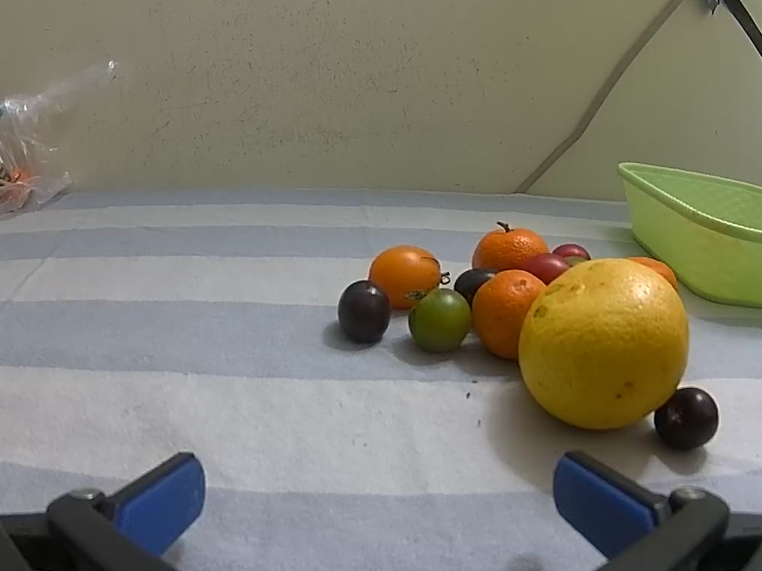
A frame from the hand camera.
> Which do you think is wider in real life, the big yellow citrus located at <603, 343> or the green tomato located at <441, 319>? Format: JSON
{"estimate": "big yellow citrus"}
> Seen in the photo, is the green tomato located at <441, 319> positioned left or right of the big yellow citrus? Format: JSON
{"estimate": "left"}
> What should the robot do to move the big yellow citrus located at <603, 343> to where the light green basket located at <736, 242> is? Give the distances along the camera's left/right, up/down and forward/back. Use cm. Count right and up and forward as positive. Format: JSON
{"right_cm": 13.1, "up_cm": 5.5, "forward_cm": 10.0}
